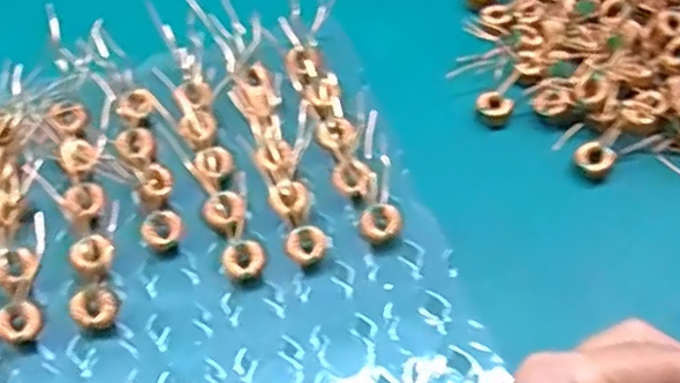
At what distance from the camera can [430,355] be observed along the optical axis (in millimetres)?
347

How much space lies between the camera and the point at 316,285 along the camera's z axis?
371 mm

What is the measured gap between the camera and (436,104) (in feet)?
1.45

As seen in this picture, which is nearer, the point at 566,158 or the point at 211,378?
the point at 211,378

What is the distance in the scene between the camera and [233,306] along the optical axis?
1.193 feet

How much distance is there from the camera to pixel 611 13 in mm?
464

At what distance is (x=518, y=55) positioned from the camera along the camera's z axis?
454 millimetres

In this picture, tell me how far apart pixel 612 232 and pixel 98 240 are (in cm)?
28.3

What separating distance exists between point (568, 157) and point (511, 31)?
98 millimetres

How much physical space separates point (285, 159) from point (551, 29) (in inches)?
7.71

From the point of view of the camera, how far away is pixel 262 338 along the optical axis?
35.5 cm

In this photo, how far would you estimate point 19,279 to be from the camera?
1.180 feet

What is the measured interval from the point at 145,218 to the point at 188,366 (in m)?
0.08

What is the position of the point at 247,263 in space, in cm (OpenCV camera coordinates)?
(-4.8, 3.7, 36.8)

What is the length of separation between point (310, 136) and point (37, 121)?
0.16 meters

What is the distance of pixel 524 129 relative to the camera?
0.43 m

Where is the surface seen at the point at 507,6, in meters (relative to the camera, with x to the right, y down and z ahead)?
(0.112, -0.123, 0.479)

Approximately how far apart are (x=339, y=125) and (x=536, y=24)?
0.16 meters

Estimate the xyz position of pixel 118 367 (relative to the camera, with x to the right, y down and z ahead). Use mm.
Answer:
(-108, 86, 347)

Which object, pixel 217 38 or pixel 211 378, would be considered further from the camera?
pixel 217 38

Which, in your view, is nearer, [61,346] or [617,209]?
[61,346]
